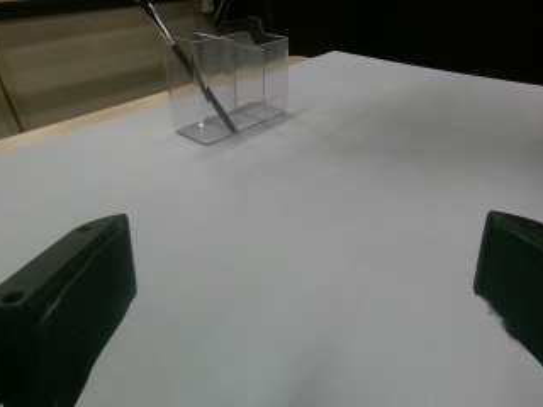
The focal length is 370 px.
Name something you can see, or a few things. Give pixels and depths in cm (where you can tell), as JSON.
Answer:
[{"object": "thin dark stick", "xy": [219, 111], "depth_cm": 36.6}, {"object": "clear divided holder", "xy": [236, 80]}]

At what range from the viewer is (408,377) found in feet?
0.56

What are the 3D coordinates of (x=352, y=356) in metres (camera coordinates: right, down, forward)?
(0.039, 0.075, 0.180)

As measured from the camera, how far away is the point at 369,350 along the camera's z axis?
0.600 feet

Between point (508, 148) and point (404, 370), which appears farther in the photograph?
point (508, 148)

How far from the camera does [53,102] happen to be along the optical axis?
4.428 ft

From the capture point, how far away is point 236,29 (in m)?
0.41

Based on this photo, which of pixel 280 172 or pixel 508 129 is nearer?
pixel 280 172

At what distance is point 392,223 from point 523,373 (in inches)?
4.72

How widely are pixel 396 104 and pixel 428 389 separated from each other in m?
0.38

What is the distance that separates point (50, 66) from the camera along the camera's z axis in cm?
130.2

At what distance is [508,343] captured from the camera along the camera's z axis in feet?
0.61

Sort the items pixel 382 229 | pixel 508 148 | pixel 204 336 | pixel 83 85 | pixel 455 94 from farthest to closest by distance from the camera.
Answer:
1. pixel 83 85
2. pixel 455 94
3. pixel 508 148
4. pixel 382 229
5. pixel 204 336

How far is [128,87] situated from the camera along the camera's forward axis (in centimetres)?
153.7

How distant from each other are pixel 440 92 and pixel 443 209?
0.29 metres

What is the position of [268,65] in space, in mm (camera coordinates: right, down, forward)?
(-3, -147, 391)

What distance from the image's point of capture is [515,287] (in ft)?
0.24

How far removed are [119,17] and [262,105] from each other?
1.31 metres
